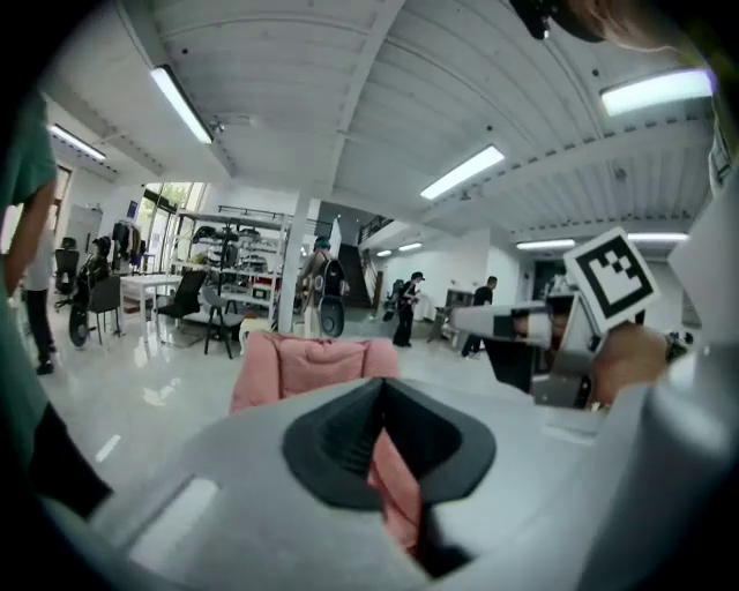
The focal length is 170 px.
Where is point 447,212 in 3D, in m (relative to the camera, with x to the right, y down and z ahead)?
(1.345, -1.508, 2.995)

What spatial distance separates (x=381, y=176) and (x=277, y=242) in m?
1.96

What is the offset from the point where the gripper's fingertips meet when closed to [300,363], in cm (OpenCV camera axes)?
(-31.1, 23.1, 53.4)

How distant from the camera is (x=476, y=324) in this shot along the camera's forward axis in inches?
6.01

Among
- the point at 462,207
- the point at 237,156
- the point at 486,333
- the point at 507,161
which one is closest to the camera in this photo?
the point at 486,333

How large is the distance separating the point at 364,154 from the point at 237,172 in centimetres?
241.7

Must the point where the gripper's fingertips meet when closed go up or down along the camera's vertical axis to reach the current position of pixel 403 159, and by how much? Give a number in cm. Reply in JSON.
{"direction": "up", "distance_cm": 183.4}

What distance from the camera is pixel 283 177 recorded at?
2652 mm

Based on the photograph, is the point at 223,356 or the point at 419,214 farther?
the point at 419,214

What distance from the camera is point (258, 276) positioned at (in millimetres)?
2294

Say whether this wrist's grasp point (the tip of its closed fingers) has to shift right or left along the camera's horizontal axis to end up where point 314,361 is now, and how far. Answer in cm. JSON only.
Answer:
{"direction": "left", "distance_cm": 26.0}

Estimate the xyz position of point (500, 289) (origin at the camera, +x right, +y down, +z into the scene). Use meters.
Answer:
(2.872, -0.081, 3.537)

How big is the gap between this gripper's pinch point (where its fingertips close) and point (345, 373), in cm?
68.4

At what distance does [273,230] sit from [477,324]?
3172 mm

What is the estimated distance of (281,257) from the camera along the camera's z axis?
9.009 feet

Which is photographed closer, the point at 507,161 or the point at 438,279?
the point at 507,161

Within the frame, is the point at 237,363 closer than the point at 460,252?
Yes

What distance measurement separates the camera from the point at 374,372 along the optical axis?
0.72 m

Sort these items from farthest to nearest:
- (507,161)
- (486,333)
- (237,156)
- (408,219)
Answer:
(408,219) > (237,156) > (507,161) > (486,333)

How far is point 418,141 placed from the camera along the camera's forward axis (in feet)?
5.42

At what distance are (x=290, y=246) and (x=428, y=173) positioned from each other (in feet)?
8.23

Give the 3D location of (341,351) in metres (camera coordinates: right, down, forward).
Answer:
(-0.152, 0.258, 0.732)

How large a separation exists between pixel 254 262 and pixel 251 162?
1.77 metres

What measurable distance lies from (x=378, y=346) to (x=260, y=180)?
356.1 centimetres

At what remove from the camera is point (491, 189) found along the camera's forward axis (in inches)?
80.48

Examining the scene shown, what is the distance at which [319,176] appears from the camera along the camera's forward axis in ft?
8.74

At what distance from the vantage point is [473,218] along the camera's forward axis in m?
3.29
